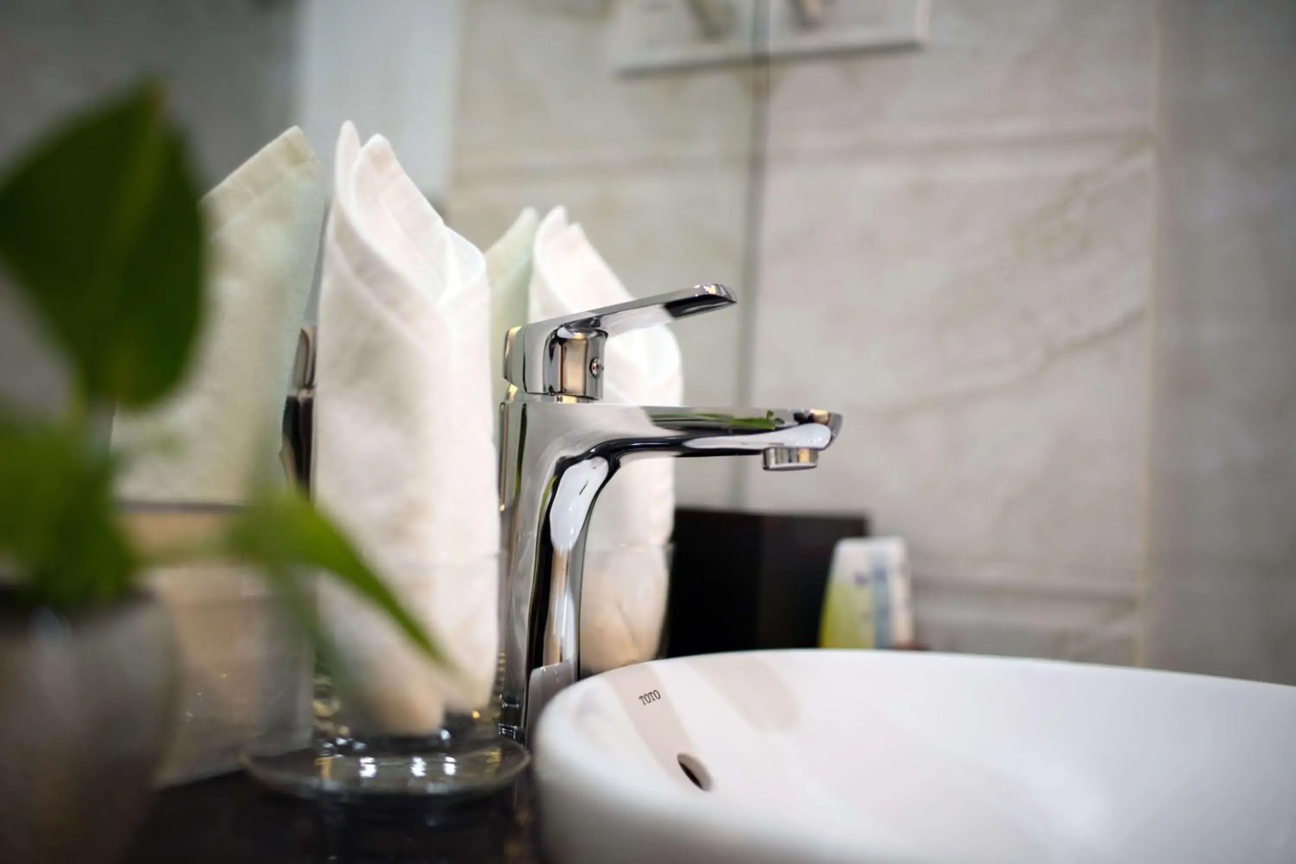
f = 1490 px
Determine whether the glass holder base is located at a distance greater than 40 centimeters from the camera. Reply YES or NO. YES
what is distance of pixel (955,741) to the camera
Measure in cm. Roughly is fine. 79
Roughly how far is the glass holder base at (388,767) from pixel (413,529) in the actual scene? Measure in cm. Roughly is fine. 9
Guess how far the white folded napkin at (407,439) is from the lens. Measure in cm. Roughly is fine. 59
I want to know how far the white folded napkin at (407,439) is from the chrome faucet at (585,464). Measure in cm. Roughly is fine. 13
